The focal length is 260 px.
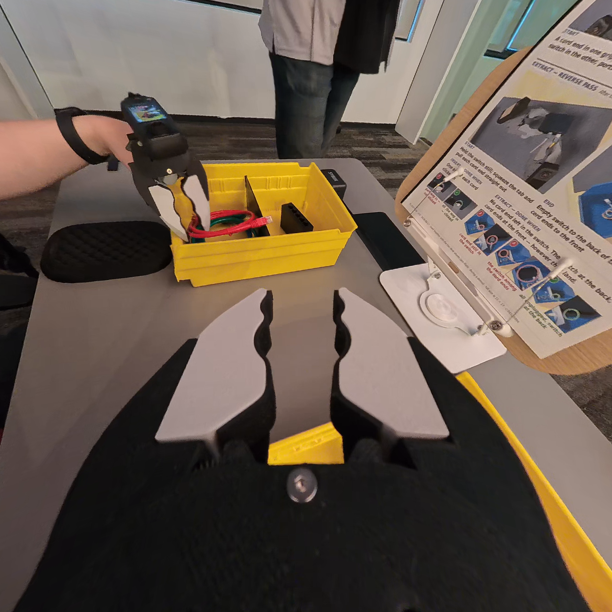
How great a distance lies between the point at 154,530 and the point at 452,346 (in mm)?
488

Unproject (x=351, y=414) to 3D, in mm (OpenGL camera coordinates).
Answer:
(12, -29, -69)

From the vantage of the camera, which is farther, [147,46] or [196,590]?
[147,46]

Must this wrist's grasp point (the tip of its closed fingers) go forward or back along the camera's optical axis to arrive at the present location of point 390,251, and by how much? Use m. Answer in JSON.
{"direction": "forward", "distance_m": 0.427}

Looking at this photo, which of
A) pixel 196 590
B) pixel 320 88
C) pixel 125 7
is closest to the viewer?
pixel 196 590

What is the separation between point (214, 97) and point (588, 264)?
2991mm

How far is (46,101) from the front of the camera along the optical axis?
1.89 meters

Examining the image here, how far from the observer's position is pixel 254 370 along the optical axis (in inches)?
3.19

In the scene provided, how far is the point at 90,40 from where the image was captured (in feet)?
6.00

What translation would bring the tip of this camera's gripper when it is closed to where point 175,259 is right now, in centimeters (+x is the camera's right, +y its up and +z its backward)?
(-18.3, 5.9, -21.7)

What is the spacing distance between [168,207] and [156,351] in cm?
21.3

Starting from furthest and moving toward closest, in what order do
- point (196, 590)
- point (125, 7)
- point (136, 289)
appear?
point (125, 7) → point (136, 289) → point (196, 590)

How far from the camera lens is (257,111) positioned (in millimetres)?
2534

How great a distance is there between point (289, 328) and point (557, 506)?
0.35 metres

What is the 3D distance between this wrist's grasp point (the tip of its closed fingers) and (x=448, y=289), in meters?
0.48

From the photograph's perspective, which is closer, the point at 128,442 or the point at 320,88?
the point at 128,442

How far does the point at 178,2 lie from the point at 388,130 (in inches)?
91.35

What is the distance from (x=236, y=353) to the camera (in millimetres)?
87

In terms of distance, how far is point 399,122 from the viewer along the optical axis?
3099 mm

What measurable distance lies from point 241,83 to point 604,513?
124.88 inches

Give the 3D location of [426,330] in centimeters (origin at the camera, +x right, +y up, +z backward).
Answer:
(21.5, -4.4, -45.6)

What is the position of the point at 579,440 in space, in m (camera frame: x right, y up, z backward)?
(0.411, -0.202, -0.385)

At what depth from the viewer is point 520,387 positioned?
424 mm

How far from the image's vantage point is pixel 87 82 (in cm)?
197.7

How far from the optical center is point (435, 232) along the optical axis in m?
0.37

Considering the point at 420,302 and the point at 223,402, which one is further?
the point at 420,302

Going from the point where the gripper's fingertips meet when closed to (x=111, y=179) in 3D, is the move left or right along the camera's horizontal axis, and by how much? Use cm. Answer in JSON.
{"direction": "left", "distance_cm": 42.3}
